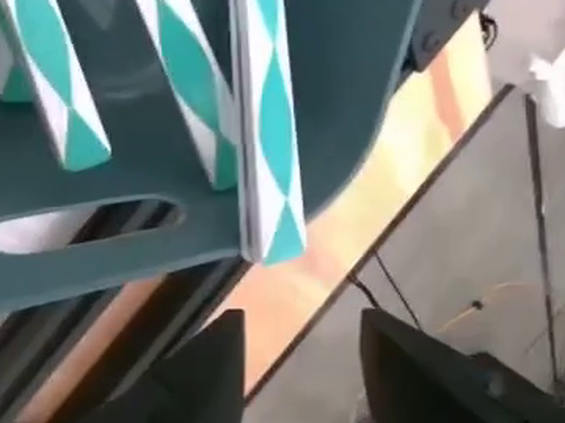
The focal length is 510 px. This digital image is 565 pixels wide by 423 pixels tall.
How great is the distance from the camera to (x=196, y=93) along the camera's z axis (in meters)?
0.119

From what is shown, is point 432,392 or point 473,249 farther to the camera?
point 473,249

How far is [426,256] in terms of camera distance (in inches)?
89.82

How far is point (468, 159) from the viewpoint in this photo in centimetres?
214.6

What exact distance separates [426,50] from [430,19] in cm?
1.3

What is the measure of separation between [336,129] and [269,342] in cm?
19.4

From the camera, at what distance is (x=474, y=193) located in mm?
2306

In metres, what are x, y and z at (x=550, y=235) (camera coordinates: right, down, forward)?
(1.608, 0.153, 3.155)

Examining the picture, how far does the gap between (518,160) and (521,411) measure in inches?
103.47

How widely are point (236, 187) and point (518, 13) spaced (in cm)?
123.4

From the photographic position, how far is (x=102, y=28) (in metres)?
0.155

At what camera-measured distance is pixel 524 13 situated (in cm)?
115.7

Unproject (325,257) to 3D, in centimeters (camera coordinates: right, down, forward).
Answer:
(2.5, 2.7, 29.9)

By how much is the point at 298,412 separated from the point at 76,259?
204.5 centimetres

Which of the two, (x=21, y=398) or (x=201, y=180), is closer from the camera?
(x=201, y=180)

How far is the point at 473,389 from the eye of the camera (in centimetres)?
6.9

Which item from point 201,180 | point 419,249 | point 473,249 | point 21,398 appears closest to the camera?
point 201,180

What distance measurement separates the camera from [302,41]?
139 mm

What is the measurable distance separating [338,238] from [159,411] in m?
0.243

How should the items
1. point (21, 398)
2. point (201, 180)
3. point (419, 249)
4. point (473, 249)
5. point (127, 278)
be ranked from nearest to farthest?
point (127, 278) < point (201, 180) < point (21, 398) < point (419, 249) < point (473, 249)

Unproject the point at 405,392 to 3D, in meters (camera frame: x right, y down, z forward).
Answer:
(0.020, 0.029, 0.081)

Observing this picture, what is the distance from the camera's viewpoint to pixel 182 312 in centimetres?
21.5
